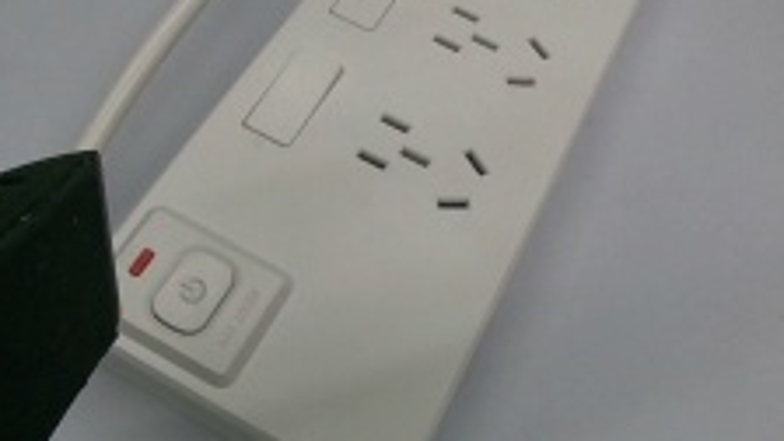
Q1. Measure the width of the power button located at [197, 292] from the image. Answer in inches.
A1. Maybe 0.5 inches.

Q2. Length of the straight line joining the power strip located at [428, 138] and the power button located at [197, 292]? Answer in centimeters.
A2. That's roughly 6.9 centimeters.

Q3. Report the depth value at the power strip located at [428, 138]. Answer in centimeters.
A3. Close to 19.7 centimeters.

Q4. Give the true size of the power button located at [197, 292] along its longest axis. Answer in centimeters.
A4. around 1.8 centimeters

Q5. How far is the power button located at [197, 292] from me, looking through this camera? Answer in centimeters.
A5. Looks like 16.7 centimeters.

